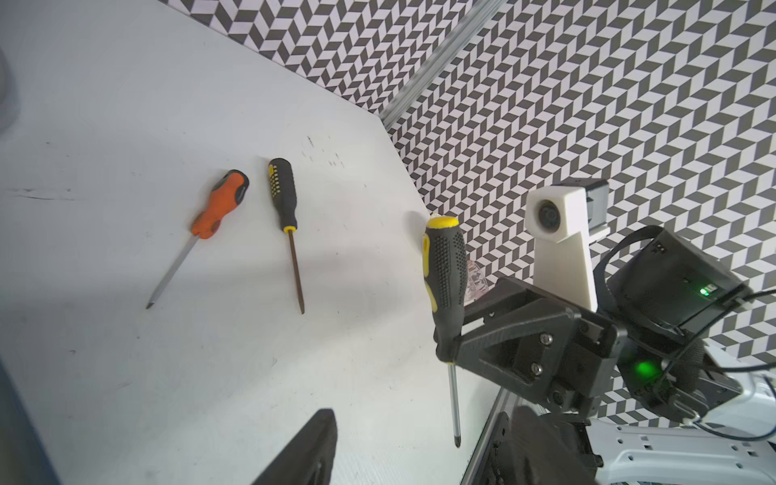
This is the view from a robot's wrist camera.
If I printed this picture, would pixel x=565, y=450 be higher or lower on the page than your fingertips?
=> Lower
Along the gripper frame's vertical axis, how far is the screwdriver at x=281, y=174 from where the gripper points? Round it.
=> Up by 2 cm
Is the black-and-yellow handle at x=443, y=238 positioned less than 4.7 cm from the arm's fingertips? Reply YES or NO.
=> NO
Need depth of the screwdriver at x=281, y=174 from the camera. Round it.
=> Approx. 34 cm
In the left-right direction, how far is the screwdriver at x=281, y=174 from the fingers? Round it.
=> Left by 16 cm
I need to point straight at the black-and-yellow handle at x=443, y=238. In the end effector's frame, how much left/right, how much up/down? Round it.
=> Right by 2 cm, then up by 3 cm
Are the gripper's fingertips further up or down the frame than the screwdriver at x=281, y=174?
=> Down
